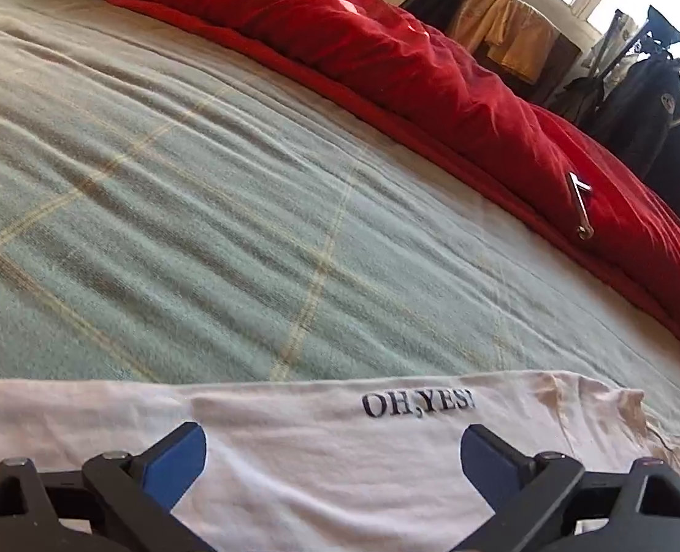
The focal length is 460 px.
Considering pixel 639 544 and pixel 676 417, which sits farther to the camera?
pixel 676 417

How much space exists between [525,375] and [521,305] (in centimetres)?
10.8

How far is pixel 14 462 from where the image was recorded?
76 mm

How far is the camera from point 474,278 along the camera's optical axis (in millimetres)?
412

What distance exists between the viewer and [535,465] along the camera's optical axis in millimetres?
100

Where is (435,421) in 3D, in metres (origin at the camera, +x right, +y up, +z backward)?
(0.055, -0.083, -0.249)

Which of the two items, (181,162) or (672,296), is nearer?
(181,162)

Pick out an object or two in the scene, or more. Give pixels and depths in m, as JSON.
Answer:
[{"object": "green checked sheet", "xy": [155, 184], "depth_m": 0.279}]

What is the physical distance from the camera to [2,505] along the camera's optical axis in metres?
0.066

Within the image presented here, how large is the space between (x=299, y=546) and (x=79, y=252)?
17.6cm

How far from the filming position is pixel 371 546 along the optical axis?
0.169m

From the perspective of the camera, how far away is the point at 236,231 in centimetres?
28.5

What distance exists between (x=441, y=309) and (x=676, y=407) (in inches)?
16.30

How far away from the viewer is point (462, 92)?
0.605 metres

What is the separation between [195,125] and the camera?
36.2 cm

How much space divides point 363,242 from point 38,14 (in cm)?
51.9

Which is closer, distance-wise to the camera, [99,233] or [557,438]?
[99,233]

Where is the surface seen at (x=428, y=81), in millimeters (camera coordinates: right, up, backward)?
(122, 271, -585)
